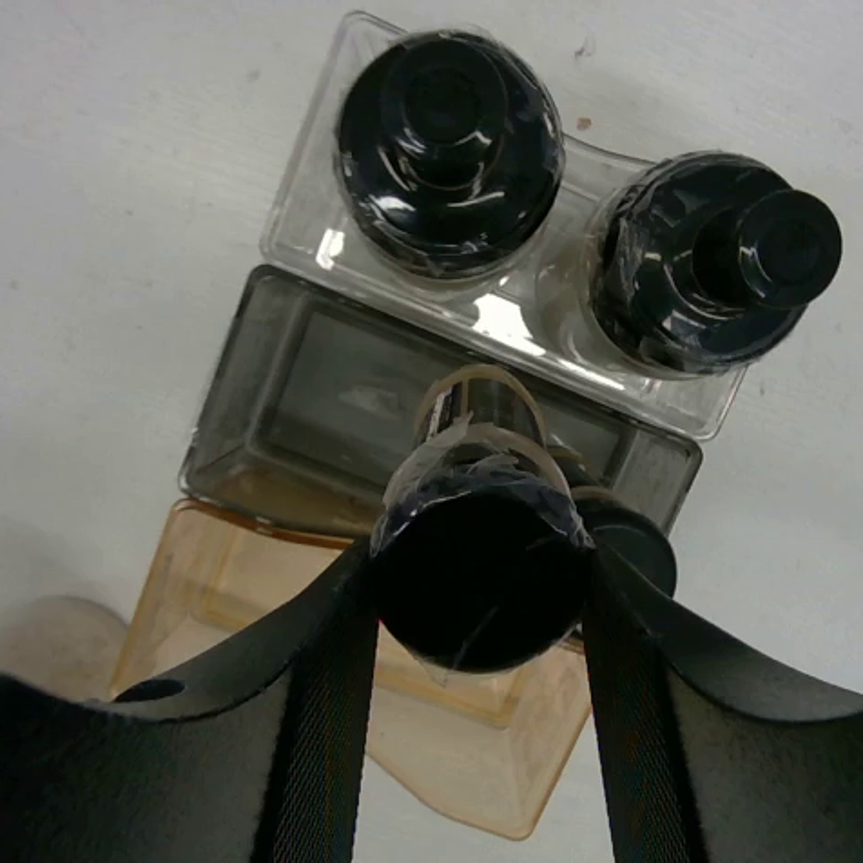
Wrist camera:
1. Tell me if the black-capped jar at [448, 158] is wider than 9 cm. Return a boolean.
false
